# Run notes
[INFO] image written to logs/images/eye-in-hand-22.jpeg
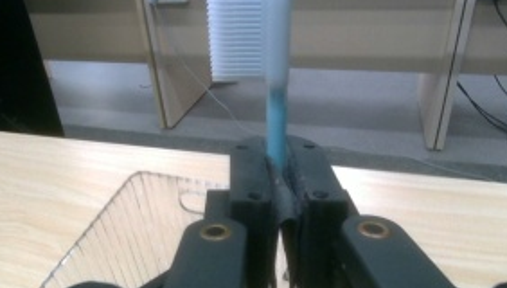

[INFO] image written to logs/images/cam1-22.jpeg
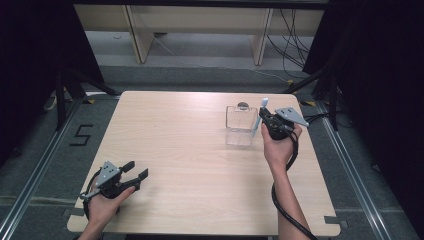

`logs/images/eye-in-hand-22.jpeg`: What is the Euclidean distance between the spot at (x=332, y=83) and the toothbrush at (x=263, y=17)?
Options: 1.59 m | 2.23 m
2.23 m
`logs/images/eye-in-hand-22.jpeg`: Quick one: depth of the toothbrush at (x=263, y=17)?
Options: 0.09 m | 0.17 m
0.09 m
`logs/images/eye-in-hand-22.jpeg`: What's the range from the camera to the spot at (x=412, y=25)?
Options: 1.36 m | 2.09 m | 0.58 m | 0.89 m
1.36 m
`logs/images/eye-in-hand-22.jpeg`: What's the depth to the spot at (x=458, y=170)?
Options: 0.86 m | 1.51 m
1.51 m
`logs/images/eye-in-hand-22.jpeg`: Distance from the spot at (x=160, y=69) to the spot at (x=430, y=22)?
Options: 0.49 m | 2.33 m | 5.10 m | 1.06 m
1.06 m
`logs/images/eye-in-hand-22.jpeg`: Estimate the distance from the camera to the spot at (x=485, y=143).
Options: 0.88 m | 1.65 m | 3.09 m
1.65 m
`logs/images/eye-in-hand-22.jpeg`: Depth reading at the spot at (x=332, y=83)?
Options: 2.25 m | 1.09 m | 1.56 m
2.25 m
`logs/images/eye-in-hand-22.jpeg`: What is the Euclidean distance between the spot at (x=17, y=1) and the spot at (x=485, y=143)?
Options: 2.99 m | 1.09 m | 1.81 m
1.81 m
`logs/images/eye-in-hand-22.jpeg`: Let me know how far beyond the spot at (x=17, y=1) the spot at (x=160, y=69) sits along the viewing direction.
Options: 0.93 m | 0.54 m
0.54 m
